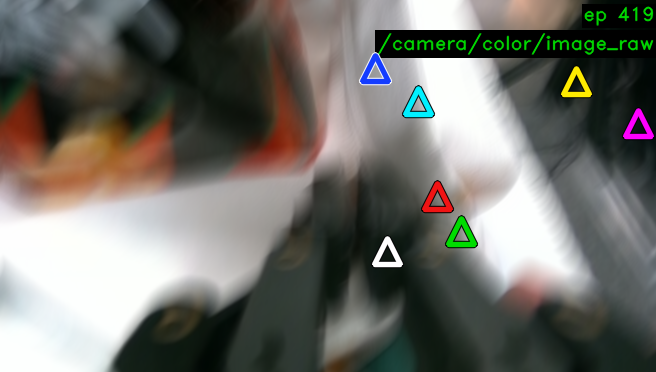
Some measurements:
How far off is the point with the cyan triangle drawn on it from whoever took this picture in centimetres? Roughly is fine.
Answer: 9
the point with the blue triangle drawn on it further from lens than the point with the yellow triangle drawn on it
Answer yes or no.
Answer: no
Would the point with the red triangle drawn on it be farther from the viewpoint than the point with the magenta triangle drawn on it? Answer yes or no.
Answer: no
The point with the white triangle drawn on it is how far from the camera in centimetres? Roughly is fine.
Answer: 8
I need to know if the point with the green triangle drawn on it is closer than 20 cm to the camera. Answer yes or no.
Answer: yes
